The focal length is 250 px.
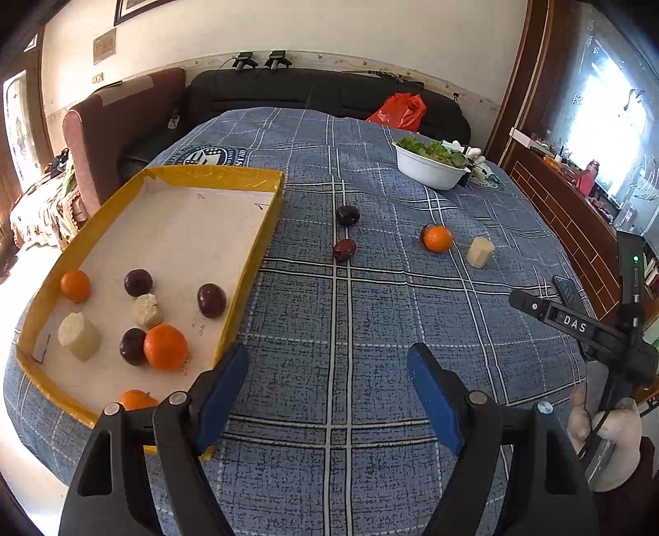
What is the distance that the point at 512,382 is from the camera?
0.189 meters

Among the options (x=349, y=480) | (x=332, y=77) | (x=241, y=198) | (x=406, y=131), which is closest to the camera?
(x=349, y=480)

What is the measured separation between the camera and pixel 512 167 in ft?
3.594

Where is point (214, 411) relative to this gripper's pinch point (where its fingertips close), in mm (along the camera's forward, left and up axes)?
(-59, 38, -11)

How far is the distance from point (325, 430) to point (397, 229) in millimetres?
253

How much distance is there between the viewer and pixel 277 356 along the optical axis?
18.9 cm

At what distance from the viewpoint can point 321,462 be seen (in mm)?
137

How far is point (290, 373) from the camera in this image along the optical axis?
181mm

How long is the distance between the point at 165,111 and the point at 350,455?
183.7 centimetres

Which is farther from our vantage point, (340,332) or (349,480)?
(340,332)

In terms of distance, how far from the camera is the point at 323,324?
21.5cm

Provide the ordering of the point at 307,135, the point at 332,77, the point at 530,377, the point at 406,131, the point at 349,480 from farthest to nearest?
1. the point at 332,77
2. the point at 406,131
3. the point at 307,135
4. the point at 530,377
5. the point at 349,480

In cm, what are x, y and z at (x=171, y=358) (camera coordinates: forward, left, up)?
(14.8, 11.1, -5.7)

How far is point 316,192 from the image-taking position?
0.348 m

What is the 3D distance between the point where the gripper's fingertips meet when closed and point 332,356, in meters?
0.071

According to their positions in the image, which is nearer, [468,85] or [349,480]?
[349,480]

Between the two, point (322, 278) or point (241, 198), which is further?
point (241, 198)

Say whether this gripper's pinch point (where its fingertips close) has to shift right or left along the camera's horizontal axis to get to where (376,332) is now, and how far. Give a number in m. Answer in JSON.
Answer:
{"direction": "right", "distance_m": 0.042}

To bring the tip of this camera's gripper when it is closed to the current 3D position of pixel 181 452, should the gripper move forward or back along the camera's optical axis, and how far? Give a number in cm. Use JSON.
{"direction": "back", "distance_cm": 8.3}

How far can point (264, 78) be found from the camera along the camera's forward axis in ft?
3.706

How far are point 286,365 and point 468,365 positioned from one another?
0.165m

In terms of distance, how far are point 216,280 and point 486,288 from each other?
31.0 cm

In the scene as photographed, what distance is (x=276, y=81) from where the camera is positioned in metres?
1.144

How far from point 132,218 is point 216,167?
136mm

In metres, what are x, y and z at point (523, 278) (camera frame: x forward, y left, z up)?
(0.293, -0.288, -0.002)

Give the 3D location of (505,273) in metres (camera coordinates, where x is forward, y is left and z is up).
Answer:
(0.301, -0.255, 0.006)

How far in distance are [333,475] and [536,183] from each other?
1.419 m
